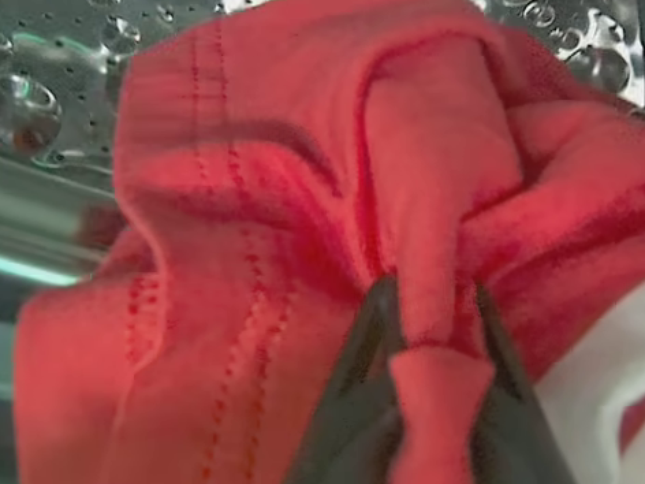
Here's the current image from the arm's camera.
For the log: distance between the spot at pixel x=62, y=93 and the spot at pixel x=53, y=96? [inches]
0.1 in
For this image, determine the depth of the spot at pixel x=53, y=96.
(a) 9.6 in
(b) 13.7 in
(a) 9.6 in
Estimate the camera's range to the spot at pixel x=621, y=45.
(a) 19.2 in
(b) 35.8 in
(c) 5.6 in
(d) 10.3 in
(d) 10.3 in
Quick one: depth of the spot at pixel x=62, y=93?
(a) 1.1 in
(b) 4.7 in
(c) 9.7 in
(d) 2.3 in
(c) 9.7 in
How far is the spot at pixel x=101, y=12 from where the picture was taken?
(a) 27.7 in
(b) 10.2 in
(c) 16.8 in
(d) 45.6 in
(b) 10.2 in
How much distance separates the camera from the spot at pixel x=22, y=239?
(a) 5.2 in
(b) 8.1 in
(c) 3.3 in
(a) 5.2 in
